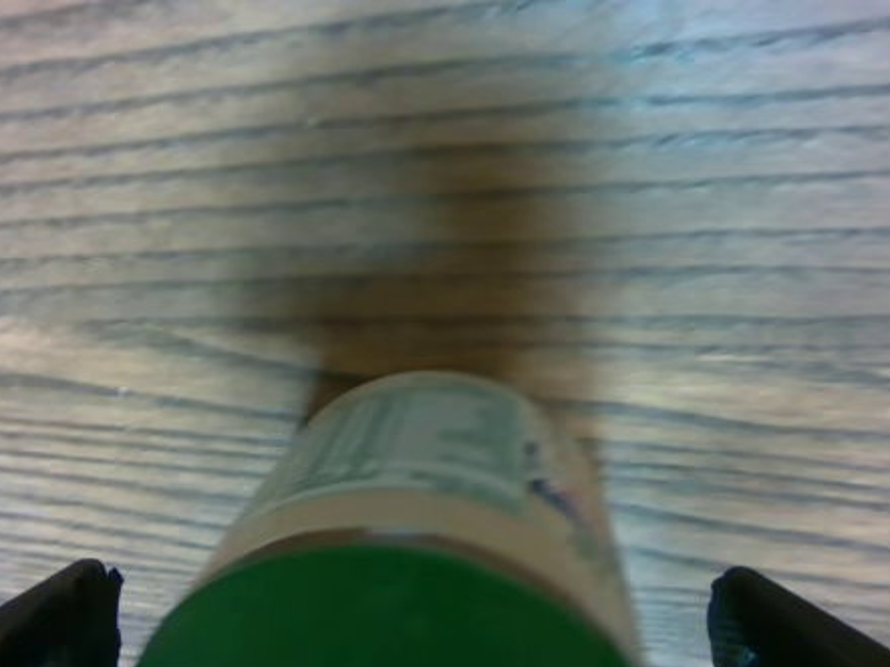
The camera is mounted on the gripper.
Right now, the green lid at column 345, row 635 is 37 mm from the gripper tips.
